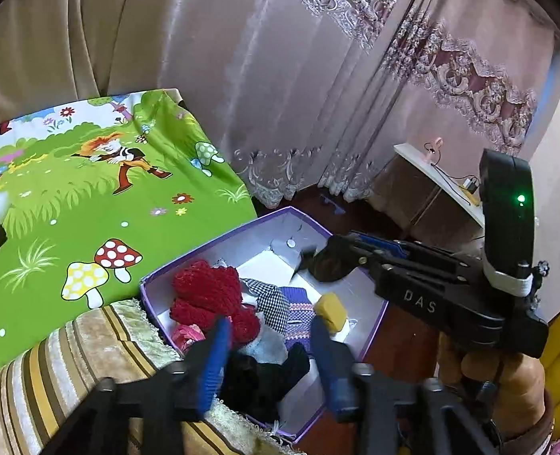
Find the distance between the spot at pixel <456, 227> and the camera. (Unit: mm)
Maybe 1369 mm.
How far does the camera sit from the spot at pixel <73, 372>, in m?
Its depth is about 0.100 m.
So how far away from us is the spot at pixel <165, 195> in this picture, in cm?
It's roughly 37.0 cm from the lens.
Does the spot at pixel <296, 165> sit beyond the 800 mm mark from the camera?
yes
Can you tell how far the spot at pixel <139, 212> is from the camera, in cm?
32.1 cm or so.
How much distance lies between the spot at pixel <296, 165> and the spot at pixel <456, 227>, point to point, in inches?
Looks like 45.5 in.
